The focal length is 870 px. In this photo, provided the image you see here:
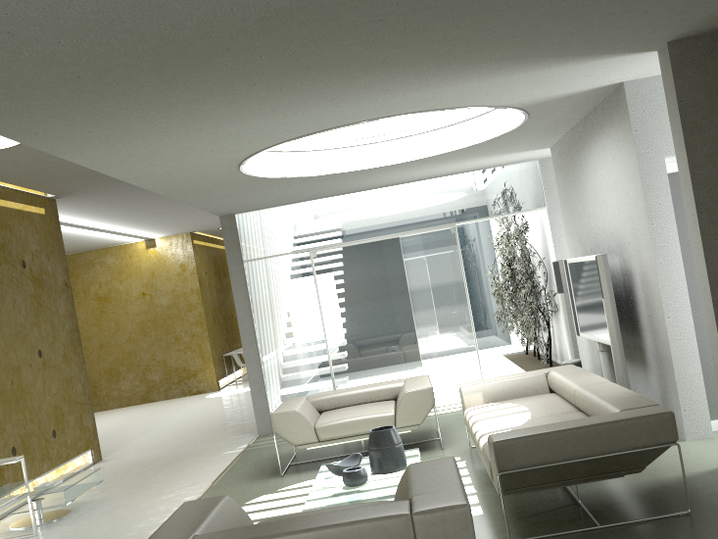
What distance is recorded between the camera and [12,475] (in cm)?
846

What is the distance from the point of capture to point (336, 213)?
10506 millimetres

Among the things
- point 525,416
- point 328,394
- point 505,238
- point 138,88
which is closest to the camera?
point 138,88

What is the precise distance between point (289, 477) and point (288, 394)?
2.88m

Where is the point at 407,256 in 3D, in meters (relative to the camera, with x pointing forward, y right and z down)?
(10.41, 0.59, -0.16)

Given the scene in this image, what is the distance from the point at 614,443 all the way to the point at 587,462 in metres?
0.18

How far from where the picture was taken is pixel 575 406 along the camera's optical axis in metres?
6.28

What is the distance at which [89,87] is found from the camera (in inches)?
165

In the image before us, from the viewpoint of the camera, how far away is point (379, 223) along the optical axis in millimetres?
10475

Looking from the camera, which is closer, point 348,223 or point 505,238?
point 348,223

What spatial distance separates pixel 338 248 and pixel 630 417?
608 centimetres

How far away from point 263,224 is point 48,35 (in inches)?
282

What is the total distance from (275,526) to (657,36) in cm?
360

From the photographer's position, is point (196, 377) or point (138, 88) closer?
point (138, 88)

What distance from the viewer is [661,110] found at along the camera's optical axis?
21.0 feet

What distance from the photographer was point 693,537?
4322mm

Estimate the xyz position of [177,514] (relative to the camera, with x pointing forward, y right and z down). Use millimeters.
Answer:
(4314, -903, 1224)

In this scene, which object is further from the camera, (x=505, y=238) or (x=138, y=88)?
(x=505, y=238)

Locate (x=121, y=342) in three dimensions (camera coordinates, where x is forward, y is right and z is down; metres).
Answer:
(17.84, -4.85, 1.50)

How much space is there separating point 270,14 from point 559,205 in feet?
24.0

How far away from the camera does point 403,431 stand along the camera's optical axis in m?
7.68

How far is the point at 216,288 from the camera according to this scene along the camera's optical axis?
1943cm

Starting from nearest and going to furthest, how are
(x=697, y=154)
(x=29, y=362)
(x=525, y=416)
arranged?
(x=697, y=154)
(x=525, y=416)
(x=29, y=362)
